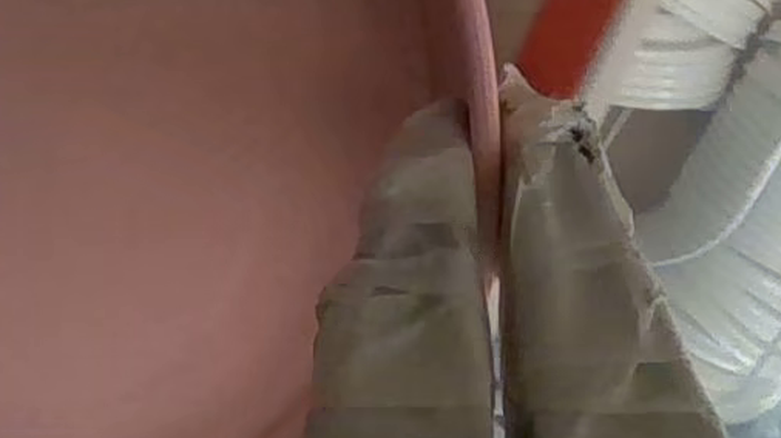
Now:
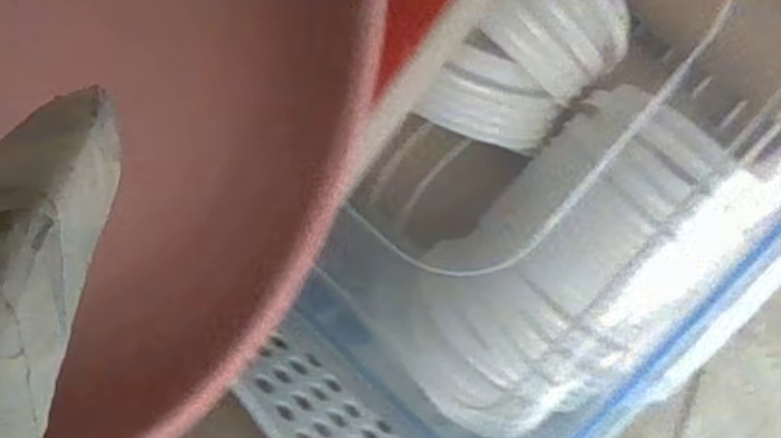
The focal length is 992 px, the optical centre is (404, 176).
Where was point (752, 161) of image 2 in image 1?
out of view
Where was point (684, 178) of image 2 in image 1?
out of view
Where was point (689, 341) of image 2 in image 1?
out of view
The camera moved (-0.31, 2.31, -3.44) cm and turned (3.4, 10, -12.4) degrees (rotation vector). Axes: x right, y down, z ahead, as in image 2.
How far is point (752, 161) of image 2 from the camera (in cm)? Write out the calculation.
Same point in image 1: out of view, so can't triangulate
Depth ≈ 33.7 cm
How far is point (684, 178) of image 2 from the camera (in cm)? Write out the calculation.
Same point in image 1: out of view, so can't triangulate
Depth ≈ 35.2 cm
